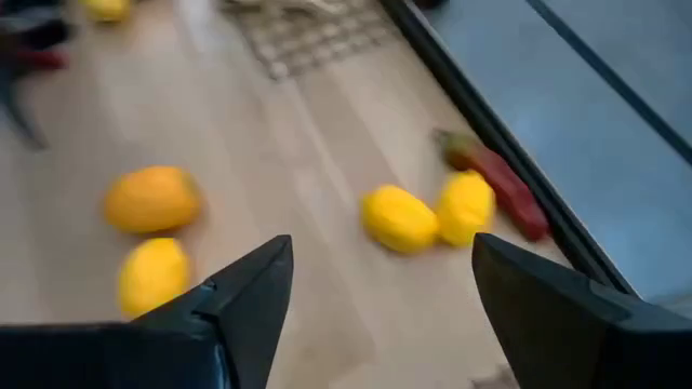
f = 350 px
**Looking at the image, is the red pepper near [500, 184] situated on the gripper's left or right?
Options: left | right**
right

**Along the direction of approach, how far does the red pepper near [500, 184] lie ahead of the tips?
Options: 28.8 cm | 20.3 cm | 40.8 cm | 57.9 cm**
20.3 cm

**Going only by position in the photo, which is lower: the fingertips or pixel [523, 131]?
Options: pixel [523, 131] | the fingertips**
the fingertips

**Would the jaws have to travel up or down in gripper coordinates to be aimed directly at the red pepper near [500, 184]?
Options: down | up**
down

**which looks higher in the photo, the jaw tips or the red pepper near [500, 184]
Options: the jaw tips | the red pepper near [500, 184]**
the red pepper near [500, 184]

